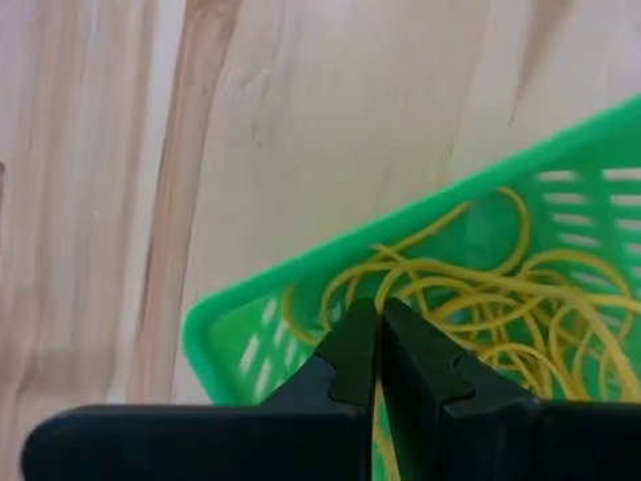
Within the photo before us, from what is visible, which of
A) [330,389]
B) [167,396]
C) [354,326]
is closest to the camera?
[330,389]

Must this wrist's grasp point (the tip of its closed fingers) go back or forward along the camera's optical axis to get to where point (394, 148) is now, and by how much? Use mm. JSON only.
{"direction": "forward", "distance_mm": 27}

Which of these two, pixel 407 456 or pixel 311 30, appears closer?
pixel 407 456

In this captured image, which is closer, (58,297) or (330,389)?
(330,389)

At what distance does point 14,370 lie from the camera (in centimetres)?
14.4

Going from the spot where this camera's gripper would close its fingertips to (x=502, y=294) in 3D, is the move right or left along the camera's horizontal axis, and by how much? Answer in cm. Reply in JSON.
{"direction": "right", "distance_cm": 4.5}

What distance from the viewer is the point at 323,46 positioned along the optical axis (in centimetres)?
12.9

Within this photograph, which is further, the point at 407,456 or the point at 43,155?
the point at 43,155

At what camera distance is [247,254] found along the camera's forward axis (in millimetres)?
140

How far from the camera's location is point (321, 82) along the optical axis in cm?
13.1

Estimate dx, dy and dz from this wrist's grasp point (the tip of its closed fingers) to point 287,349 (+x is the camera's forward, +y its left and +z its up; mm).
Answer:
(29, 25, -15)

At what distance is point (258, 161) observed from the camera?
0.442 feet

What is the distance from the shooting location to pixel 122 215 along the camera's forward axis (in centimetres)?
13.6

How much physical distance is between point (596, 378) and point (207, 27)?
0.164 m

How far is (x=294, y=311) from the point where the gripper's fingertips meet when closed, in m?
0.037

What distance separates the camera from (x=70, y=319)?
14.1 cm

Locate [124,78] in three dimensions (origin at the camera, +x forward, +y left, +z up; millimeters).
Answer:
(128, 57, 47)

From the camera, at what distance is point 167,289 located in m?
0.141

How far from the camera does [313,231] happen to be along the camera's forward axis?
140 mm

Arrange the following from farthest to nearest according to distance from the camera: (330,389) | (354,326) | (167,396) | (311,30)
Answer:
(167,396), (311,30), (354,326), (330,389)

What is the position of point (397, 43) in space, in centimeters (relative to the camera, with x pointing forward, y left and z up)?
(13.0, -2.3, 6.0)

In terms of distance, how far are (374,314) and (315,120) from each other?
0.067m

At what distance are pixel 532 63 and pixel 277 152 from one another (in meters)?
0.085

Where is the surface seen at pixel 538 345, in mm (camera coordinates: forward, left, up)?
(140, -73, -35)

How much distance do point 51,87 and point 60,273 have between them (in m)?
0.056

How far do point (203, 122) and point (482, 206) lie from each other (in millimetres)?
91
